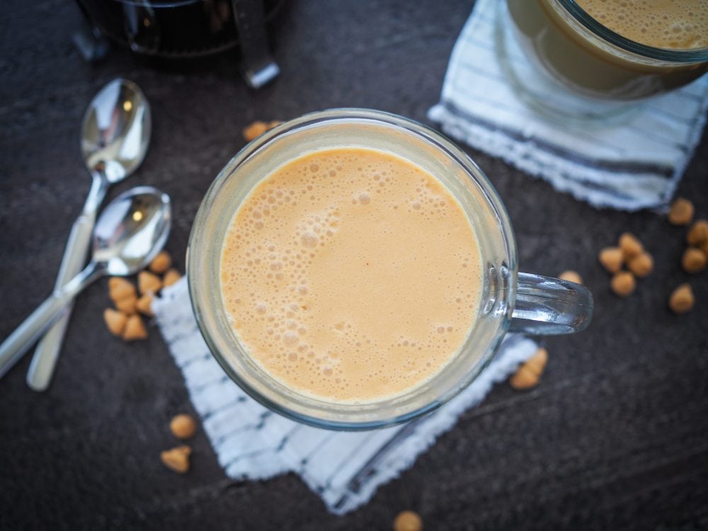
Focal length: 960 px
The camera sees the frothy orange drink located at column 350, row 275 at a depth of 32.1 cm.
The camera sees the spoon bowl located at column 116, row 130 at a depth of 38.1 cm.
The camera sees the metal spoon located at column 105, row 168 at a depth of 38.2 cm.
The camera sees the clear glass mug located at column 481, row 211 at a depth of 32.8 cm.
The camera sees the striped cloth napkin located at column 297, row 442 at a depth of 37.3 cm.
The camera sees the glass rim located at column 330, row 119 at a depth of 33.2 cm.
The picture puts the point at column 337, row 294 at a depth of 32.0 cm.
